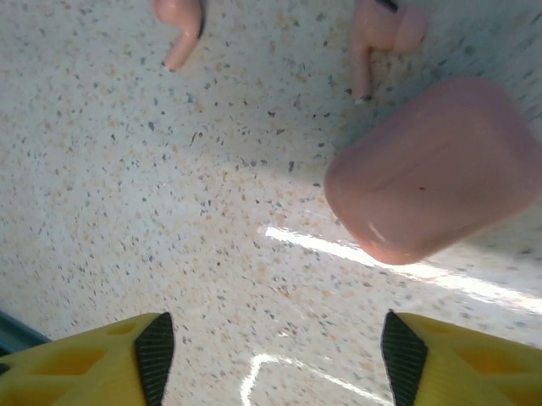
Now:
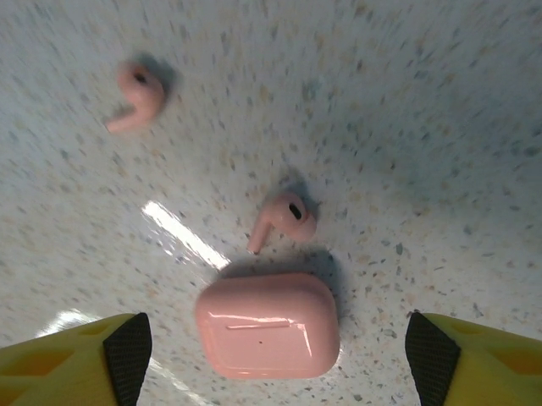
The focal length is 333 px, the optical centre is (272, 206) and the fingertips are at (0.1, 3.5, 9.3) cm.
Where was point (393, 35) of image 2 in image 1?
out of view
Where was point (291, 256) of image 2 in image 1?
[414, 83]
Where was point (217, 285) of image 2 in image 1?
[340, 156]
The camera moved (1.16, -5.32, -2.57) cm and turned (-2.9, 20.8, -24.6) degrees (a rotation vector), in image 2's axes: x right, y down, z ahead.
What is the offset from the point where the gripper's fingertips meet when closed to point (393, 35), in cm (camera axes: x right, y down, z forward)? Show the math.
Same point in image 1: out of view, so can't triangulate
Depth ≈ 11.9 cm
Right of the camera = (x − centre x) × depth ÷ focal length = (393 − 272) × 11.9 ÷ 333 = 4.3 cm
Down from the camera = (y − centre y) × depth ÷ focal length = (35 − 206) × 11.9 ÷ 333 = -6.1 cm
Offset = (right, down, depth) − fingertips = (4.3, -6.1, 11.9) − (0.1, 3.5, 9.3) = (4.2, -9.6, 2.6) cm
Between the fingers? no
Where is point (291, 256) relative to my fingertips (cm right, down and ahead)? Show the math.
Same point in image 1: (414, 83)
Lens distortion: small
Without the rotation = (414, 83) rotated by (2.9, -20.8, 24.6) degrees = (327, 118)
Parallax in y = 118 − 256 = -138 px
Pixels from centre = 118 − 206 = -88 px
Depth = (focal length × move down − pixels from centre × move ahead) ÷ parallax = (333 × (-5.32) − (-88) × (-2.57)) ÷ (-138) = (-1771.56 − 226.16) ÷ (-138) = -1997.72 ÷ (-138) = 14.5 cm
Right of the camera = (x − centre x) × depth ÷ focal length = (291 − 272) × 14.5 ÷ 333 = 0.8 cm
Down from the camera = (y − centre y) × depth ÷ focal length = (256 − 206) × 14.5 ÷ 333 = 2.2 cm
Offset = (right, down, depth) − fingertips = (0.8, 2.2, 14.5) − (0.1, 3.5, 9.3) = (0.7, -1.3, 5.2) cm
Between the fingers? no
